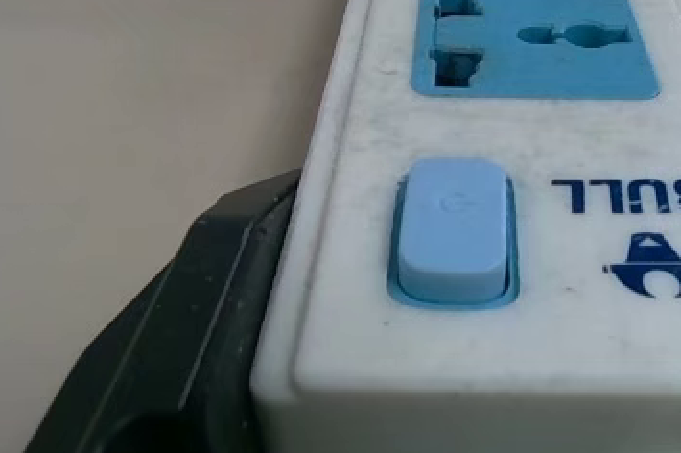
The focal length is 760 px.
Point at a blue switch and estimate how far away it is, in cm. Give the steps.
Position in the image: (451, 256)
Endpoints: (396, 233), (513, 233)
Apparent span = 513 - 396 = 117 px
True span ≈ 1.1 cm
Depth = focal length · true span / apparent span = 760 · 1.1 / 117 = 7.1 cm
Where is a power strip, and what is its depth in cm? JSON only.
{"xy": [555, 329], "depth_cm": 6.9}
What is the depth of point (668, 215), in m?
0.08
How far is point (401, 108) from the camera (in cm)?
9.6
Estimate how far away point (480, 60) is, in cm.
10.7
